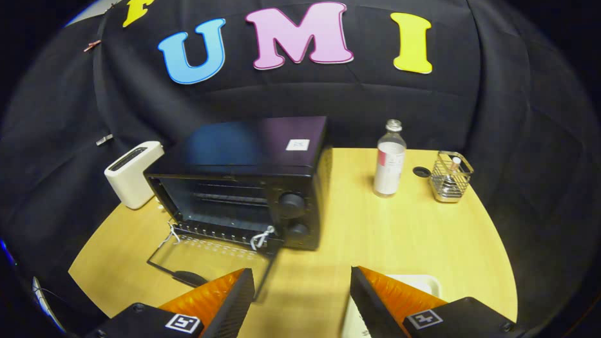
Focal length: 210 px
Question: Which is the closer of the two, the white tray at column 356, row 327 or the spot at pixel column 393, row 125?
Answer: That's the white tray at column 356, row 327.

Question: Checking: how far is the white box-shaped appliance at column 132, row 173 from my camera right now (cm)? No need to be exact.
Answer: 50 centimetres.

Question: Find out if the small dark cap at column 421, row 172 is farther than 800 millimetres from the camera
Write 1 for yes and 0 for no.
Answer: 0

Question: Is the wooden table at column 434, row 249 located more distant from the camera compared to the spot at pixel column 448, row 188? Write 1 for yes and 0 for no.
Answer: 0

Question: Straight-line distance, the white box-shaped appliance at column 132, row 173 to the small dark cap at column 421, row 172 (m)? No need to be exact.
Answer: About 0.85 metres.

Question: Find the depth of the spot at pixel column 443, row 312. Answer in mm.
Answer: About 54 millimetres.

